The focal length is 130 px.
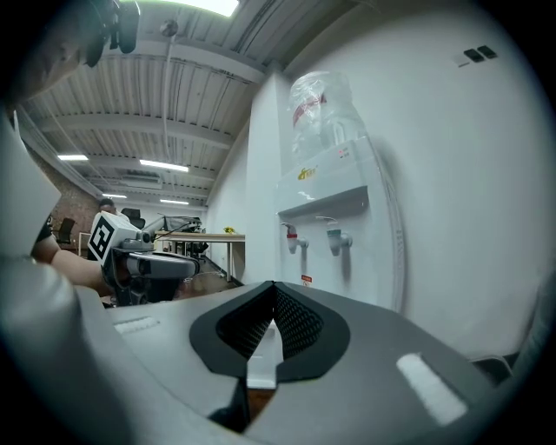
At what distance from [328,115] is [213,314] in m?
0.465

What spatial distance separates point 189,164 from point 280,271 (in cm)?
451.8

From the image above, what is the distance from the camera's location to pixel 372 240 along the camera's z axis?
0.199m

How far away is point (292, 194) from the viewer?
338 mm

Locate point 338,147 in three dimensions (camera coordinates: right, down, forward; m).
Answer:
(0.127, -0.143, 0.233)

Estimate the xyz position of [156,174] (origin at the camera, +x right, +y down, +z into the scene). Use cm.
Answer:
(-410.7, -149.7, 349.0)

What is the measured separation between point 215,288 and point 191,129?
9.929 ft

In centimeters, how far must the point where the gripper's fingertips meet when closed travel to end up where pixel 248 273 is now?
100.8

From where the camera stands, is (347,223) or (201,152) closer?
(347,223)

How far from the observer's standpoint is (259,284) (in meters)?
0.095

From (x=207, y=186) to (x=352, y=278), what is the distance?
5.524 metres

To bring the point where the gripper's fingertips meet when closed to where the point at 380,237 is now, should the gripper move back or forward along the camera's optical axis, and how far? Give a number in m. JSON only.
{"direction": "forward", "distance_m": 0.062}

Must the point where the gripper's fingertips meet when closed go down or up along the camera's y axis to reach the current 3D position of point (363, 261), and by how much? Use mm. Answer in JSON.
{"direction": "down", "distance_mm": 27}

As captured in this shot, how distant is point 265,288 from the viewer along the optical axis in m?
0.090

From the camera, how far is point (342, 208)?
0.830 feet

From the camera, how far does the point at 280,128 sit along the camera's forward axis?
2.678ft

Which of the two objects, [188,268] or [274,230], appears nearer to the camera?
[188,268]

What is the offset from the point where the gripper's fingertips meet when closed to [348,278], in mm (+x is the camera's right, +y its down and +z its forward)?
(151, 68, 120)

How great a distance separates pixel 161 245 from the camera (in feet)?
3.191

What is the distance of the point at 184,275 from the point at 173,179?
5454 mm

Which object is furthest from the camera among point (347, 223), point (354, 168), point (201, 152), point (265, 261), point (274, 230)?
point (201, 152)

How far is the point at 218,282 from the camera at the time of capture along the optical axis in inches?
79.58

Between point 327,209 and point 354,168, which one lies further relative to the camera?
point 327,209

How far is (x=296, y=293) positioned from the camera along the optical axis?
7.9 centimetres

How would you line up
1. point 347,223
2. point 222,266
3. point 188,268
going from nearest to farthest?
point 188,268 → point 347,223 → point 222,266

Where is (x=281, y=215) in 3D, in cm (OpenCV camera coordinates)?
(1.5, -0.7, 38.3)

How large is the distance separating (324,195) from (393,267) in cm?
17.8
